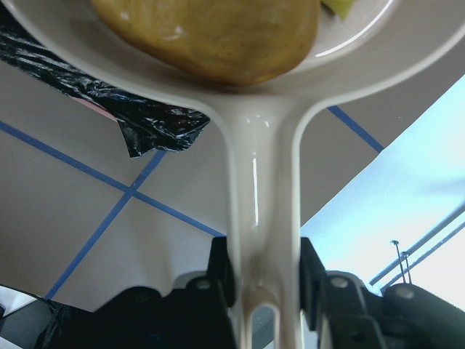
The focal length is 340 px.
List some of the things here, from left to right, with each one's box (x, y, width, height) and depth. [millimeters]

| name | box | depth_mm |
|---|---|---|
| black plastic bag | [0, 3, 209, 154] | 282 |
| yellow food piece | [92, 0, 228, 85] | 146 |

